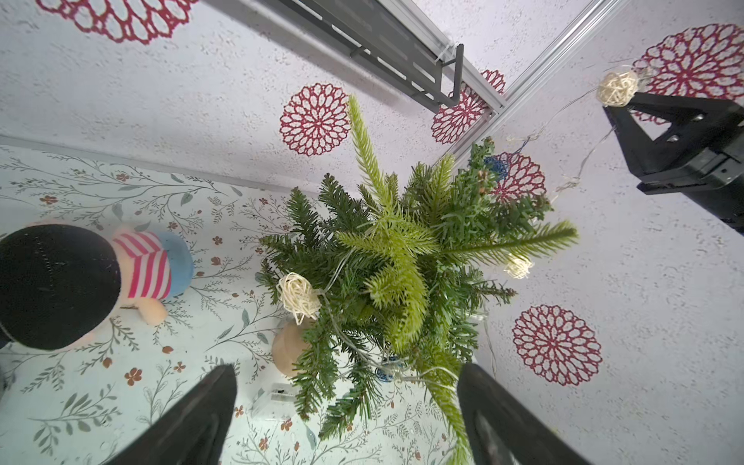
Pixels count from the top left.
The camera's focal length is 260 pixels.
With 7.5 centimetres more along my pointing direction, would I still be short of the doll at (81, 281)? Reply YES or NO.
YES
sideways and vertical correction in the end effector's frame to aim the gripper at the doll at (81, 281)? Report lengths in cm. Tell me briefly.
Move 26.7 centimetres to the left and 6.9 centimetres down.
